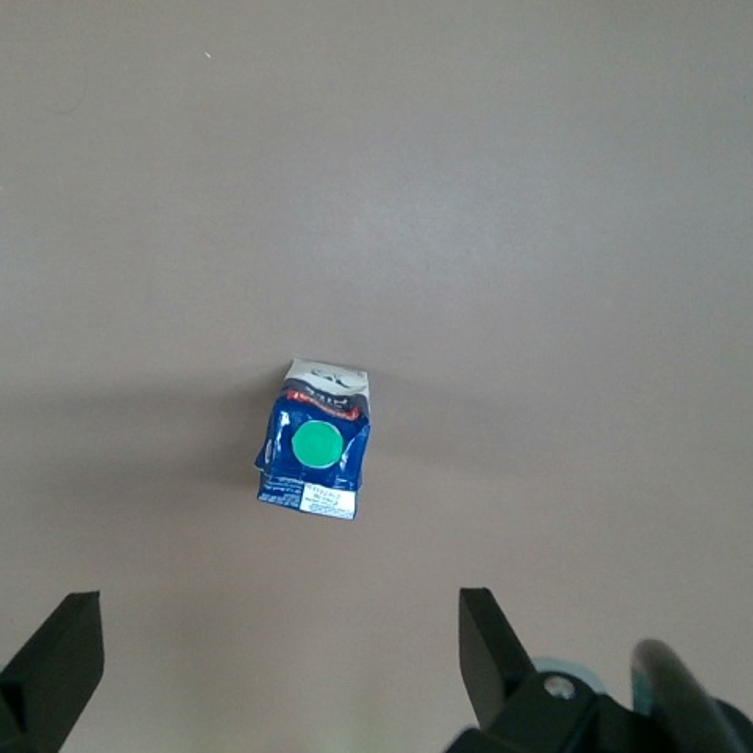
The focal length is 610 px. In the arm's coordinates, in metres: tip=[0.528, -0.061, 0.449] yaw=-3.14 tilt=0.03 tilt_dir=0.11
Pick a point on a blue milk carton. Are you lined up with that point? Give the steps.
Blue milk carton: pixel (308, 461)
Going straight down, the gripper lands at: (313, 421)
Error right in the picture ≈ -0.003 m
Error up in the picture ≈ -0.027 m
Picture right, in the arm's axes = (cos(yaw), sin(yaw)) = (cos(-3.14), sin(-3.14)) = (-1.000, -0.002)
Picture up, in the arm's axes = (-sin(yaw), cos(yaw)) = (0.002, -1.000)
Move = error right × picture right + error up × picture up = -0.003 × (-1.000, -0.002) + (-0.027) × (0.002, -1.000) = (0.003, 0.027) m
Target = tip + move = (0.528, -0.061) + (0.003, 0.027) = (0.531, -0.034) m
Distance to move = √(0.003² + 0.027²) = 0.027 m
Lined up (within 0.02 m)? 0.027 ≥ 0.02, so no
